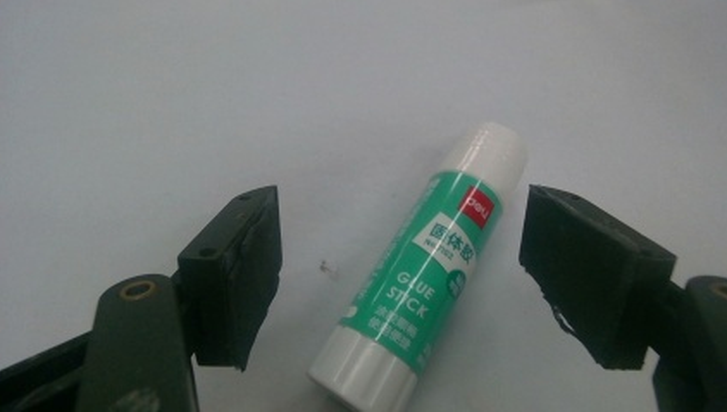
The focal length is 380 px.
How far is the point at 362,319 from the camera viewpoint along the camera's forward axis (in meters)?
0.10

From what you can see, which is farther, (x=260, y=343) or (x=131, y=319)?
(x=260, y=343)

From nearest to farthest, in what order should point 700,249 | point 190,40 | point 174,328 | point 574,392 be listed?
1. point 174,328
2. point 574,392
3. point 700,249
4. point 190,40

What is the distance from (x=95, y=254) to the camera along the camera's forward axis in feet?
0.41

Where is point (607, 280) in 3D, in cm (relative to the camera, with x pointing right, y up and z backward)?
(4.6, -1.4, -7.1)

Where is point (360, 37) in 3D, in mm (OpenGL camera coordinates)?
(-1, 85, -187)

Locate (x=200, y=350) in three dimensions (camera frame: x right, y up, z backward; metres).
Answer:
(-0.030, -0.027, -0.069)

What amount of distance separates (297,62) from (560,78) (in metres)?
0.12

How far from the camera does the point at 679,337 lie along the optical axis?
6.1 cm

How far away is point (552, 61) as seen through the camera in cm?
18.1

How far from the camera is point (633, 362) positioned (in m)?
0.07

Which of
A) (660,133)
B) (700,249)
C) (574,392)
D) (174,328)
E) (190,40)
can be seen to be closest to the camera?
(174,328)

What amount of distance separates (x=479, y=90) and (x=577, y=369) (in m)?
0.12

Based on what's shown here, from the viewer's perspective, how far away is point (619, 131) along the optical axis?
6.23 inches

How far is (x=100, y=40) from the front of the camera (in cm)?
18.1

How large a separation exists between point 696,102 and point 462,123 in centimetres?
11.1

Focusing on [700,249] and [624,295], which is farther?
[700,249]

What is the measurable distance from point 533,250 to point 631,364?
3.1 cm

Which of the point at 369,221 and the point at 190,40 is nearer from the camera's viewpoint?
the point at 369,221

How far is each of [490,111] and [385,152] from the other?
52mm

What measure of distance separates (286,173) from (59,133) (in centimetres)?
9.6

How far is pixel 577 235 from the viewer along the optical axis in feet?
0.26

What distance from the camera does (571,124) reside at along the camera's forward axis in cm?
16.0
